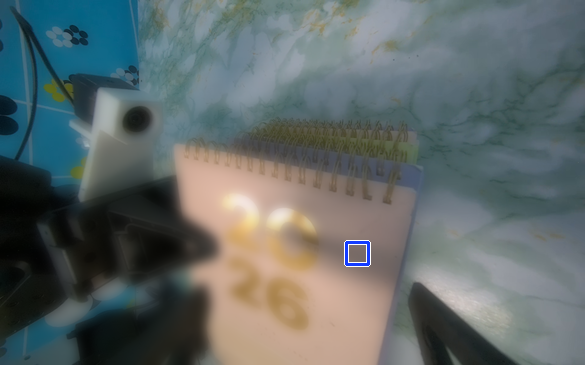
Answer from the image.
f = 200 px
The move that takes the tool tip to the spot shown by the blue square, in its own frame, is 27 mm right, 10 mm up and 15 mm forward.
